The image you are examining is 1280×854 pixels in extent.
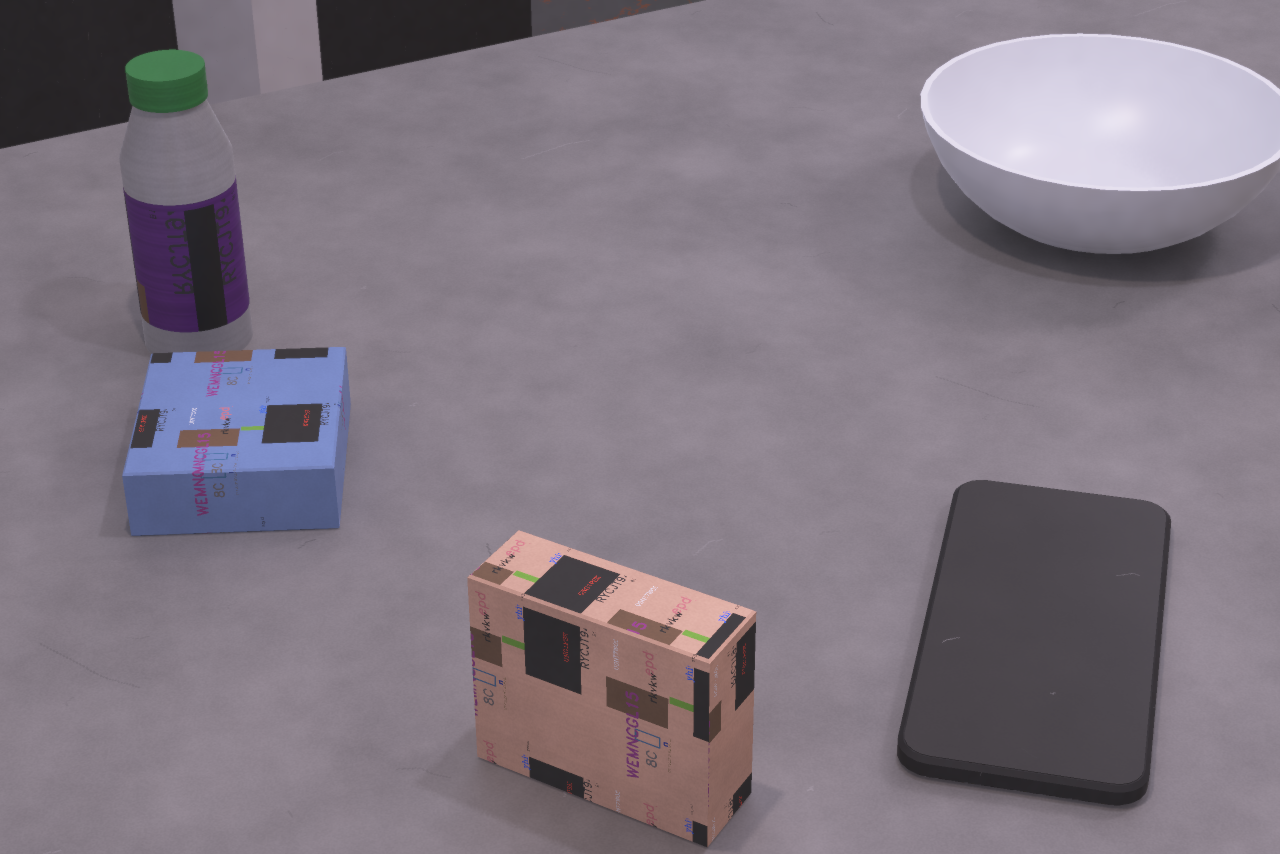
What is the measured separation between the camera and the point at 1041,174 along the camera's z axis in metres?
1.06

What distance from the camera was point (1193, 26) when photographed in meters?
1.21

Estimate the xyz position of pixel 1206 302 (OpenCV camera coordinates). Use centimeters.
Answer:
(23.8, -5.2, 96.5)

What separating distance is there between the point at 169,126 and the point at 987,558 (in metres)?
0.35

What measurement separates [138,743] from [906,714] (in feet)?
0.80

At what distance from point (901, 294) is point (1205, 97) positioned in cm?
19.3

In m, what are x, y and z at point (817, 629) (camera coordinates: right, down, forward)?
(0.060, 0.068, 0.777)

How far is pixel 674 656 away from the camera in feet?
2.15

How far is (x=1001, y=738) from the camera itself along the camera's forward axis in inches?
28.20

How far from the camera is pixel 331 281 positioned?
0.98 metres

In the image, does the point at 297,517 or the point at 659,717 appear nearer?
the point at 659,717

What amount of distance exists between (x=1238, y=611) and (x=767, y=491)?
0.17m

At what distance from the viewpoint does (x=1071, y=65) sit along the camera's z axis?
1073 mm

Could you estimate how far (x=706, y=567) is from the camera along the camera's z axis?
807 millimetres

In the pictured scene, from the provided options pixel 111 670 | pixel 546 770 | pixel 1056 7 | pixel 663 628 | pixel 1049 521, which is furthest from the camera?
pixel 1056 7

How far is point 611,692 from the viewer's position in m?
0.68

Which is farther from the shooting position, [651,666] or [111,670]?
[111,670]
